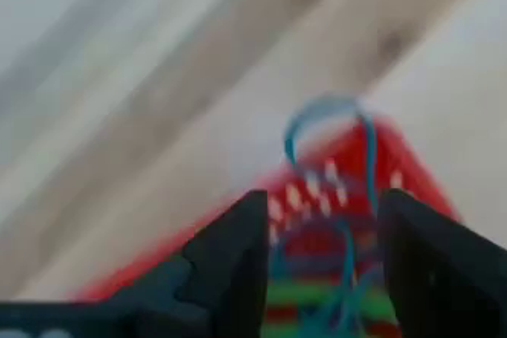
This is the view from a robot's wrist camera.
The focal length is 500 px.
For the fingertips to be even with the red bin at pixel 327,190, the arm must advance 75 mm.
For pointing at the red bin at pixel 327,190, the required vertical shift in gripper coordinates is down.
